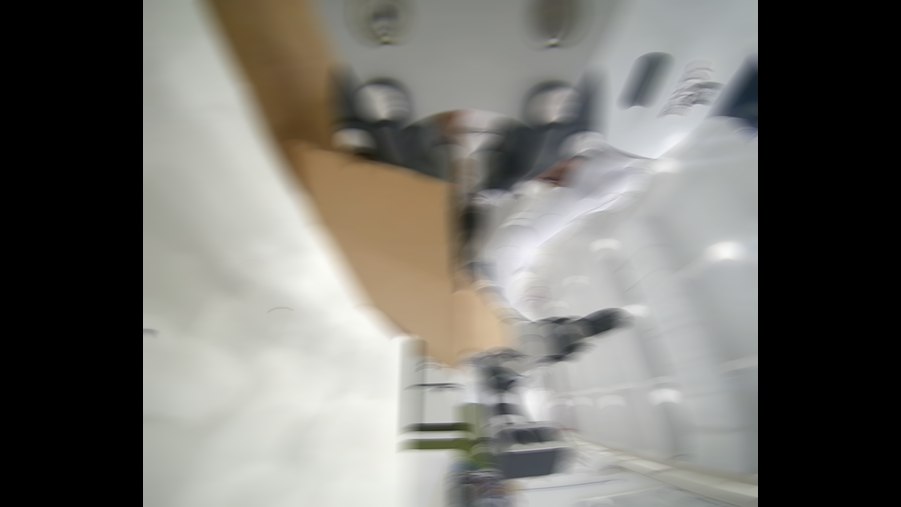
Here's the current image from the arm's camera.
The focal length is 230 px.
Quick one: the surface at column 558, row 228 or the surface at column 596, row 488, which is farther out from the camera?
The surface at column 596, row 488
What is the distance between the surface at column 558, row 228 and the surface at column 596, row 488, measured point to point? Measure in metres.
5.68 metres
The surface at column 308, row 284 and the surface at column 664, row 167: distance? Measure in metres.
5.22 metres
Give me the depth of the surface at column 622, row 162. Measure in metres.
0.46 metres
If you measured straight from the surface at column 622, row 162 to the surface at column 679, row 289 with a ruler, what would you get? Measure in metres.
4.47 metres
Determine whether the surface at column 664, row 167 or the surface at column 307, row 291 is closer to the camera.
The surface at column 307, row 291
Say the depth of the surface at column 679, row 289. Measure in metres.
3.48 metres
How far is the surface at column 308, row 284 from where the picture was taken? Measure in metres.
0.24 metres
